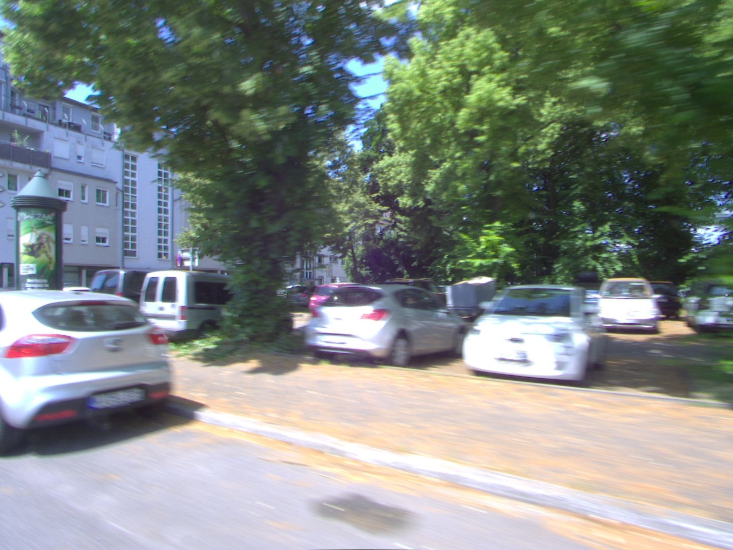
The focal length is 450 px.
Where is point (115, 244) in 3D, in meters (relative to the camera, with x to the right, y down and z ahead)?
(-18.63, -2.16, 33.23)

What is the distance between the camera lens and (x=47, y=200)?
16134 millimetres

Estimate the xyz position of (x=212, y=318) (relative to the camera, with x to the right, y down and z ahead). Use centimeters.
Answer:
(-353, 96, 1025)

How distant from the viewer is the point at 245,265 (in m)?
9.97

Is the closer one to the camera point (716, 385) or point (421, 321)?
point (716, 385)

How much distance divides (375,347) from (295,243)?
7.75 feet

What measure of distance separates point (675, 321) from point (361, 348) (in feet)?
52.9

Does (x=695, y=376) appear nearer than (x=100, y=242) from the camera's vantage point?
Yes

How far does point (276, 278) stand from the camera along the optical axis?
9857 mm

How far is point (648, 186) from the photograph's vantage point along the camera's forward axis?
3188 centimetres

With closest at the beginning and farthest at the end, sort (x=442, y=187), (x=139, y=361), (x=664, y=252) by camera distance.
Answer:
(x=139, y=361) < (x=442, y=187) < (x=664, y=252)

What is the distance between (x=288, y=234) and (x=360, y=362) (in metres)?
3.10

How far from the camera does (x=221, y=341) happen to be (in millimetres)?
9396

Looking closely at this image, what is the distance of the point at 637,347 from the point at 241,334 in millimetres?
9295

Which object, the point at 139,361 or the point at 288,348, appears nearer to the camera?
the point at 139,361

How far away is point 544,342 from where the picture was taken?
619 cm

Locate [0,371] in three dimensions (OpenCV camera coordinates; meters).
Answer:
(-3.22, 0.82, 3.92)

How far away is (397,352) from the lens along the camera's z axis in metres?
7.48

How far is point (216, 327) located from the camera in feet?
34.2

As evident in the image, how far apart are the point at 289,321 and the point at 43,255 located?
36.0 feet

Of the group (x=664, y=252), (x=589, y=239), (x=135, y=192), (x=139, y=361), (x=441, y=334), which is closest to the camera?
(x=139, y=361)

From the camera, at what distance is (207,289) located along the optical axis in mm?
11948

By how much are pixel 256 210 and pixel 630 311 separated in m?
11.1
